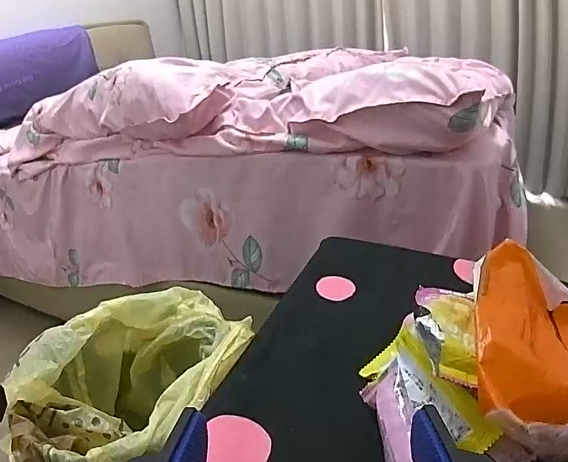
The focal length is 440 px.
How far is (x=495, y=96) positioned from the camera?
2.670ft

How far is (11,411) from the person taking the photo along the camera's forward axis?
29.6cm

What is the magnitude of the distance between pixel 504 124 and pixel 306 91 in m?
0.424

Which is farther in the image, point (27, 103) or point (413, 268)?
point (27, 103)

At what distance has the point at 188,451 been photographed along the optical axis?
0.308ft

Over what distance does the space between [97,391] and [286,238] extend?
16.28 inches

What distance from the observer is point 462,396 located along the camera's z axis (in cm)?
22.8

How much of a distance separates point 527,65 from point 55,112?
208.5 centimetres

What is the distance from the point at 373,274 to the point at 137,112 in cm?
55.1

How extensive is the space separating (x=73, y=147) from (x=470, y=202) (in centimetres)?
84.5

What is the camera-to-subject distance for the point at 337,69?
3.709 feet

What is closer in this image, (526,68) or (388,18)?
(526,68)

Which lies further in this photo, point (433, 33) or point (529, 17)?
point (433, 33)

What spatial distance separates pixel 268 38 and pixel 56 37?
123.6cm

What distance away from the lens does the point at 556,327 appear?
255 millimetres

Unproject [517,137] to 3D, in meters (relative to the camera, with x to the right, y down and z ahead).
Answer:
(1.215, -0.543, 2.069)

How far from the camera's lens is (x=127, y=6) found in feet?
7.842

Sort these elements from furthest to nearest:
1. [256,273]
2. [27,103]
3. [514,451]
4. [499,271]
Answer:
[27,103] > [256,273] > [499,271] > [514,451]

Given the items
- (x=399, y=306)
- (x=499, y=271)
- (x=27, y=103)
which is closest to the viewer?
(x=499, y=271)

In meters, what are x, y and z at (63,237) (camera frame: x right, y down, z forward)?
(-0.584, -0.002, 1.069)

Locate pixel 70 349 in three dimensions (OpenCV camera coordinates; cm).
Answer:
(-19.4, 9.9, 35.4)

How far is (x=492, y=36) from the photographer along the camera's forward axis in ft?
6.367

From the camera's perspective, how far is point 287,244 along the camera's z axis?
74.3 centimetres
